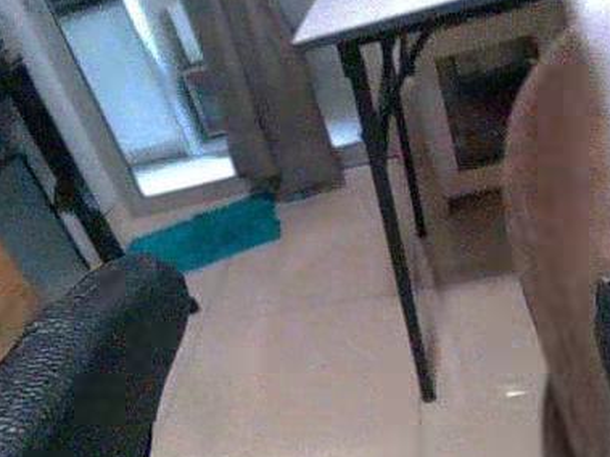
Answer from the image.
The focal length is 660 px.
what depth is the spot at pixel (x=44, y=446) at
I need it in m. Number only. 0.063
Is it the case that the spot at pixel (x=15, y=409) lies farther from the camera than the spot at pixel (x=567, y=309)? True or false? False.
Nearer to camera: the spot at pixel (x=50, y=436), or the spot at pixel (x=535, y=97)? spot at pixel (x=50, y=436)
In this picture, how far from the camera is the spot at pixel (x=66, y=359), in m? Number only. 0.070
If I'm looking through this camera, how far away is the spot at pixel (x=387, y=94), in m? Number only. 1.122
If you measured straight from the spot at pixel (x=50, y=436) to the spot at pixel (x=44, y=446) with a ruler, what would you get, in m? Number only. 0.001
